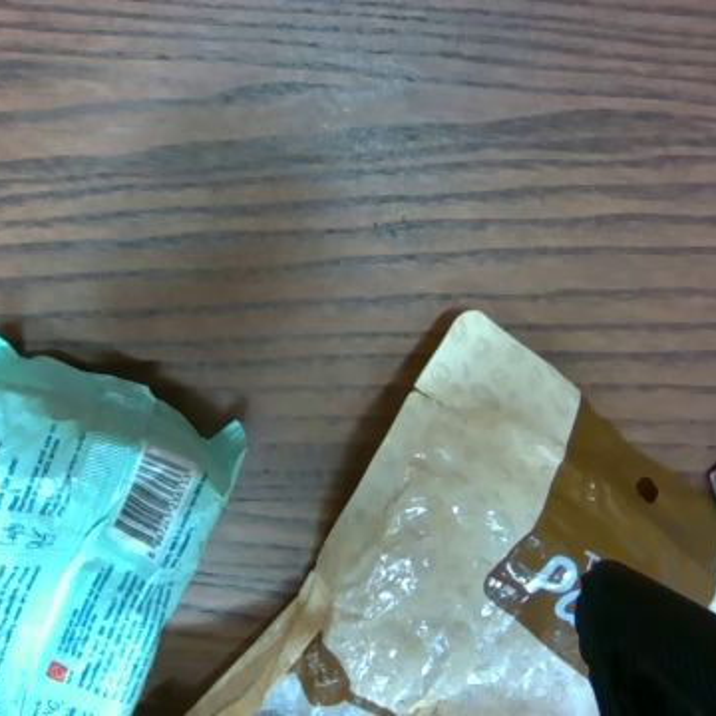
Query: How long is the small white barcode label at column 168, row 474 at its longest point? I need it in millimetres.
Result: Approx. 26 millimetres
